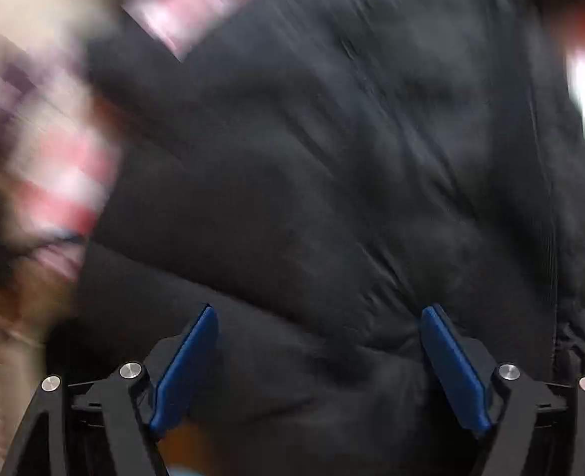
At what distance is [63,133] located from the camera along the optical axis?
50.8 cm

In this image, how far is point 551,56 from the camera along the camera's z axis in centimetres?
13.2

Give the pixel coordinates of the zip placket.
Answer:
(554, 200)

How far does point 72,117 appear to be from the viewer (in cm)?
52.2

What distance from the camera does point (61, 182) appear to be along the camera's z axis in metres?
0.48

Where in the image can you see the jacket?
(344, 161)

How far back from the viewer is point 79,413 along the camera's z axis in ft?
0.20

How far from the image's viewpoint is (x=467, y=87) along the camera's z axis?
149 millimetres
